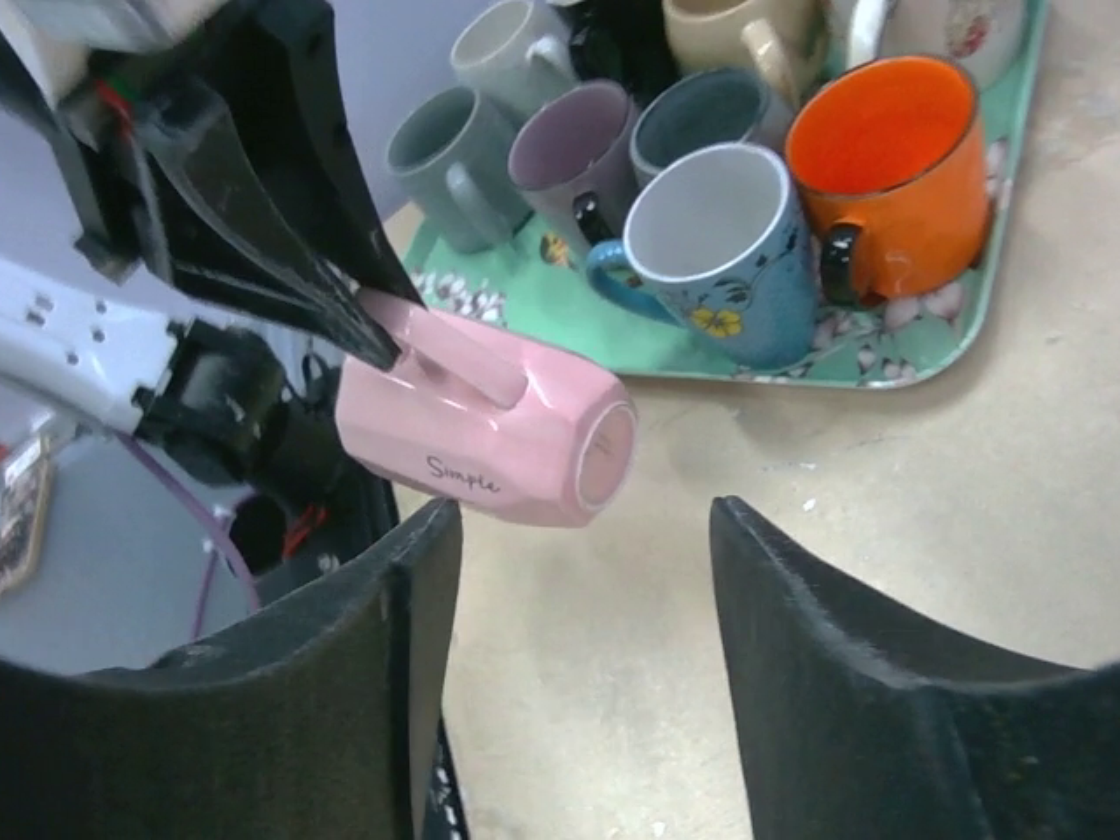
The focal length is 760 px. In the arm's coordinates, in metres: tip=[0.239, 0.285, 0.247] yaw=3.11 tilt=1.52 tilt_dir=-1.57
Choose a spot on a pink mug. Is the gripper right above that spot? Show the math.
Pink mug: pixel (494, 424)
Going straight down, the gripper lands at: (864, 746)
Error right in the image ≈ -0.085 m
Error up in the image ≈ 0.098 m
Image right, in the arm's axes = (cos(yaw), sin(yaw)) = (cos(3.11), sin(3.11)) = (-1.000, 0.032)
Image up, in the arm's axes = (-sin(yaw), cos(yaw)) = (-0.032, -1.000)
Move = error right · image right + error up · image up = -0.085 · (-1.000, 0.032) + 0.098 · (-0.032, -1.000) = (0.082, -0.101) m
New position = tip + move = (0.239, 0.285) + (0.082, -0.101) = (0.321, 0.184) m
Length of the move = √(0.082² + (-0.101)²) = 0.130 m
Lined up (within 0.02 m)? 0.130 ≥ 0.02, so no
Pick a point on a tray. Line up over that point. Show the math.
Tray: pixel (886, 349)
Going straight down, the gripper lands at: (864, 746)
Error right in the image ≈ 0.051 m
Error up in the image ≈ 0.186 m
Image right, in the arm's axes = (cos(yaw), sin(yaw)) = (cos(3.11), sin(3.11)) = (-1.000, 0.032)
Image up, in the arm's axes = (-sin(yaw), cos(yaw)) = (-0.032, -1.000)
Move = error right · image right + error up · image up = 0.051 · (-1.000, 0.032) + 0.186 · (-0.032, -1.000) = (-0.057, -0.184) m
New position = tip + move = (0.239, 0.285) + (-0.057, -0.184) = (0.182, 0.101) m
Length of the move = √((-0.057)² + (-0.184)²) = 0.193 m
Already lined up (within 0.02 m)? 0.193 ≥ 0.02, so no
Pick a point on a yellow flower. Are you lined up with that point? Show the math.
Yellow flower: pixel (716, 322)
Going straight down, the gripper lands at: (864, 746)
Error right in the image ≈ -0.015 m
Error up in the image ≈ 0.176 m
Image right, in the arm's axes = (cos(yaw), sin(yaw)) = (cos(3.11), sin(3.11)) = (-1.000, 0.032)
Image up, in the arm's axes = (-sin(yaw), cos(yaw)) = (-0.032, -1.000)
Move = error right · image right + error up · image up = -0.015 · (-1.000, 0.032) + 0.176 · (-0.032, -1.000) = (0.009, -0.176) m
New position = tip + move = (0.239, 0.285) + (0.009, -0.176) = (0.248, 0.109) m
Length of the move = √(0.009² + (-0.176)²) = 0.176 m
Lined up (within 0.02 m)? 0.176 ≥ 0.02, so no
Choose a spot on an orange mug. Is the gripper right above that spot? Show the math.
Orange mug: pixel (886, 144)
Going straight down, the gripper lands at: (864, 746)
Error right in the image ≈ 0.081 m
Error up in the image ≈ 0.269 m
Image right, in the arm's axes = (cos(yaw), sin(yaw)) = (cos(3.11), sin(3.11)) = (-1.000, 0.032)
Image up, in the arm's axes = (-sin(yaw), cos(yaw)) = (-0.032, -1.000)
Move = error right · image right + error up · image up = 0.081 · (-1.000, 0.032) + 0.269 · (-0.032, -1.000) = (-0.090, -0.266) m
New position = tip + move = (0.239, 0.285) + (-0.090, -0.266) = (0.149, 0.019) m
Length of the move = √((-0.090)² + (-0.266)²) = 0.281 m
Lined up (within 0.02 m)? 0.281 ≥ 0.02, so no
